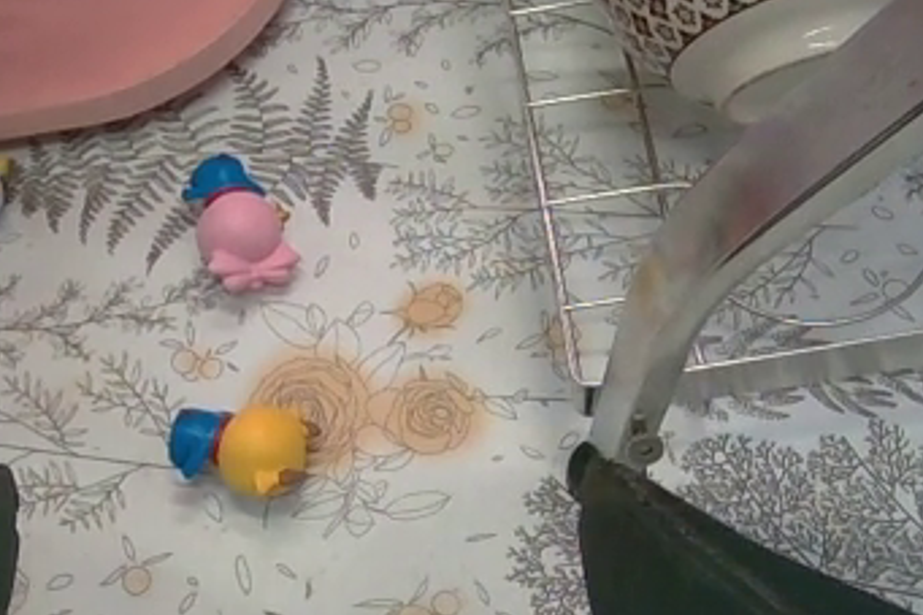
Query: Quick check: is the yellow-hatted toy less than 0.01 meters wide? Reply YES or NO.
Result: NO
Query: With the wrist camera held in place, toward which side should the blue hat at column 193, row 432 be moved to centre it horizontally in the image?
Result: right
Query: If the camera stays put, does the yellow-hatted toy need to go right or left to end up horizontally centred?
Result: right
